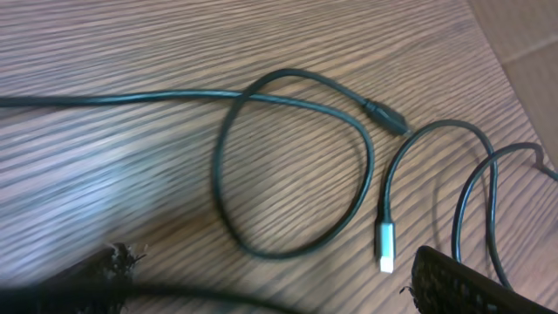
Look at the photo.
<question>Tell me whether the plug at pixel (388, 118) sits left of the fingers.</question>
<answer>No.</answer>
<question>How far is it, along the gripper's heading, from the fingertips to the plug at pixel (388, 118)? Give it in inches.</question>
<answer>4.4 in.</answer>
